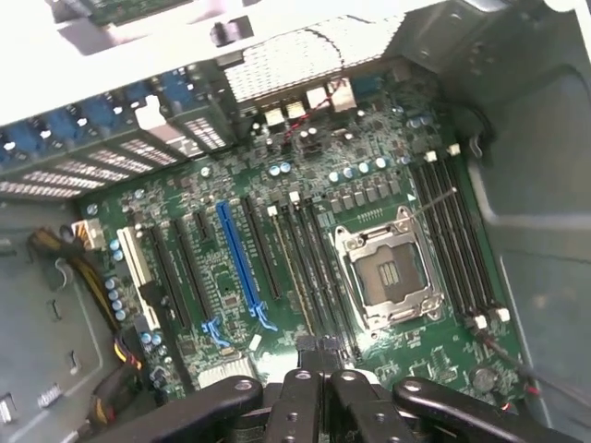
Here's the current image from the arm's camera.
> I'm about to grab the processor socket seen at column 386, row 263. How wide is it? Answer in centimeters. Round it. Leave out the unit.
7
